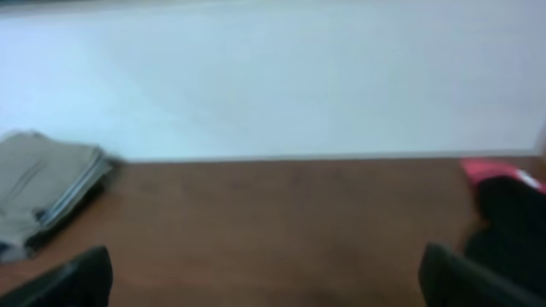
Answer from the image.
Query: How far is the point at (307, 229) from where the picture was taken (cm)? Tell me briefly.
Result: 57.5 cm from the camera.
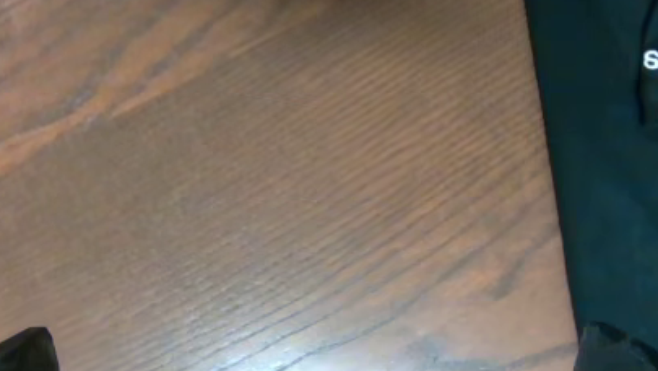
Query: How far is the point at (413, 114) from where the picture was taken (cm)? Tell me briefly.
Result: 28.4 cm from the camera.
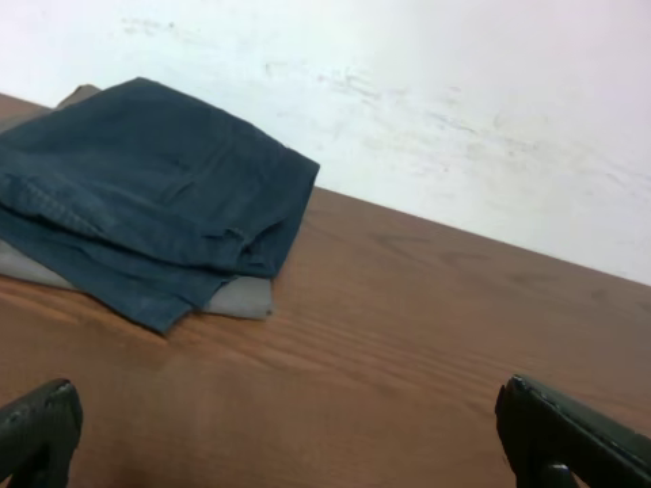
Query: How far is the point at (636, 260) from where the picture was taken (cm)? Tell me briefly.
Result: 71.6 cm from the camera.
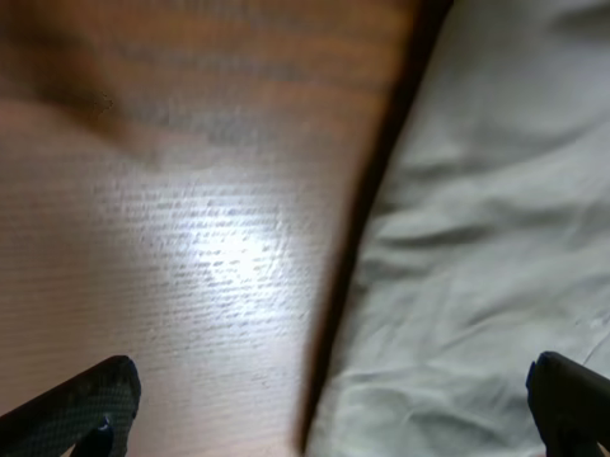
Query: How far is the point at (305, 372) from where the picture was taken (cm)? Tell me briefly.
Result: 19.9 cm from the camera.
